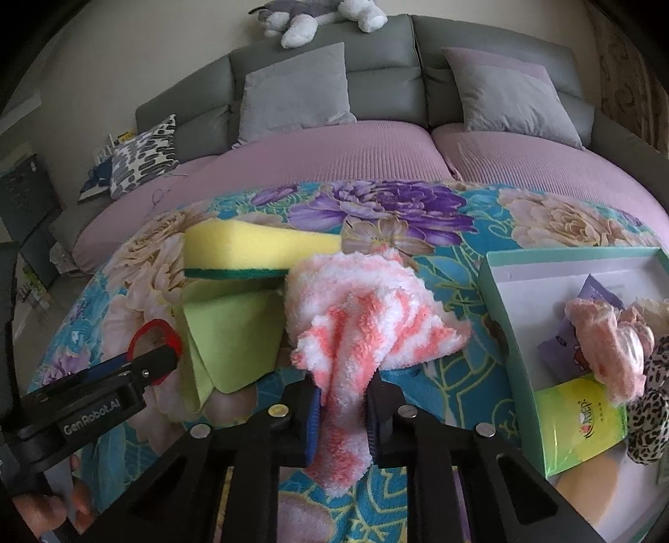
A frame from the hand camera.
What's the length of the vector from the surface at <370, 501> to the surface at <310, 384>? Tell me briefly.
7.4 cm or so.
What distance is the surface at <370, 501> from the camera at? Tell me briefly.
9.8 cm, roughly.
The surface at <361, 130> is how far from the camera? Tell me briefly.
About 54.9 cm.
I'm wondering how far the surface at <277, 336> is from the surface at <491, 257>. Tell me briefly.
Approximately 15.5 cm.
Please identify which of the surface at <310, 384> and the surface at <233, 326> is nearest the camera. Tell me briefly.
The closer one is the surface at <310, 384>.
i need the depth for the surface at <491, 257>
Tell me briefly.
Its depth is about 15.3 cm.
